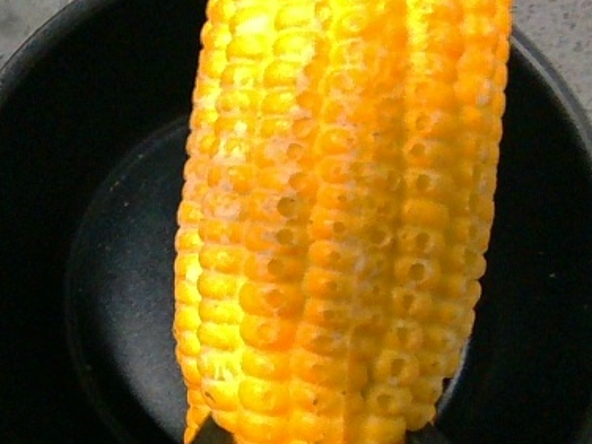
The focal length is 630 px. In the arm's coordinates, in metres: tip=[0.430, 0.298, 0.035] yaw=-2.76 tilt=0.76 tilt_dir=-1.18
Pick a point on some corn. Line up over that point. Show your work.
Corn: pixel (339, 205)
Going straight down, the gripper lands at: (292, 412)
Gap right in the picture: about 0.005 m
Gap up in the picture: about 0.025 m
Picture right, in the arm's axes = (cos(yaw), sin(yaw)) = (cos(-2.76), sin(-2.76)) = (-0.928, -0.372)
Picture up, in the arm's axes = (-sin(yaw), cos(yaw)) = (0.372, -0.928)
Move = gap right * picture right + gap up * picture up = 0.005 * (-0.928, -0.372) + 0.025 * (0.372, -0.928) = (0.005, -0.025) m
Target = tip + move = (0.430, 0.298) + (0.005, -0.025) = (0.435, 0.273) m
Distance to move = sqrt(0.005^2 + (-0.025)^2) = 0.025 m
Already lined up (within 0.02 m)? 0.025 >= 0.02, so no
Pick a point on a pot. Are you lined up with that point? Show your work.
Pot: pixel (51, 295)
Going straight down, the gripper lands at: (292, 412)
Gap right in the picture: about -0.075 m
Gap up in the picture: about 0.040 m
Picture right, in the arm's axes = (cos(yaw), sin(yaw)) = (cos(-2.76), sin(-2.76)) = (-0.928, -0.372)
Picture up, in the arm's axes = (-sin(yaw), cos(yaw)) = (0.372, -0.928)
Move = gap right * picture right + gap up * picture up = -0.075 * (-0.928, -0.372) + 0.040 * (0.372, -0.928) = (0.084, -0.009) m
Target = tip + move = (0.430, 0.298) + (0.084, -0.009) = (0.514, 0.289) m
Distance to move = sqrt(0.084^2 + (-0.009)^2) = 0.084 m
Lined up (within 0.02 m)? 0.084 >= 0.02, so no
